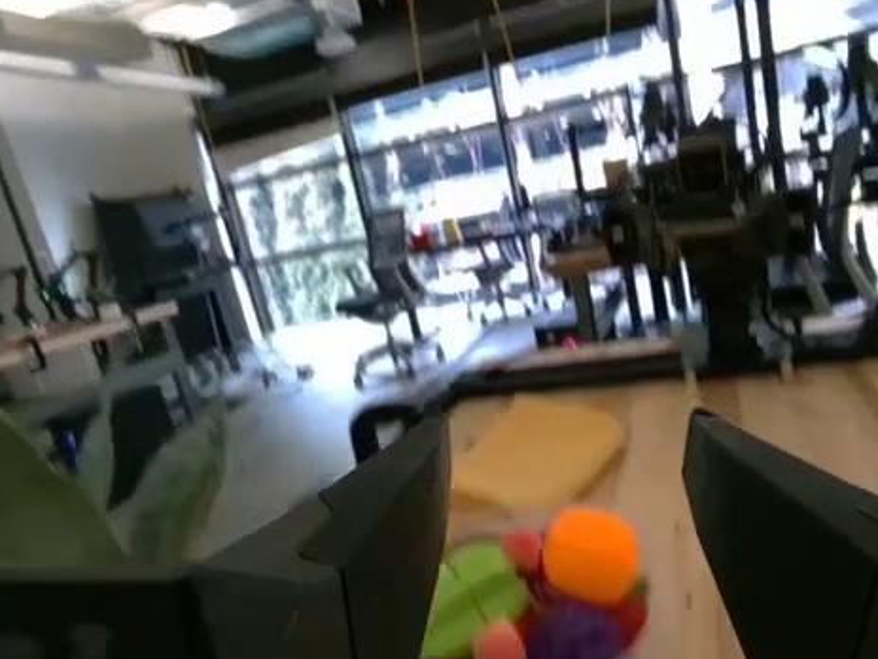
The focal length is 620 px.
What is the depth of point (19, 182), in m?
3.916
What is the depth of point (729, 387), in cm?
71.6
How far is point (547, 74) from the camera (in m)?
4.566
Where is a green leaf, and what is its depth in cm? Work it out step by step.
Location: (182, 478)
Endpoints: (147, 467), (216, 494)
Size in pixels = √((216 − 147)² + (494 − 467)²) = 74 px
Physical size ≈ 3.0 cm
Depth = focal length × physical size ÷ size in pixels = 620 × 3.0 ÷ 74 = 25.1 cm
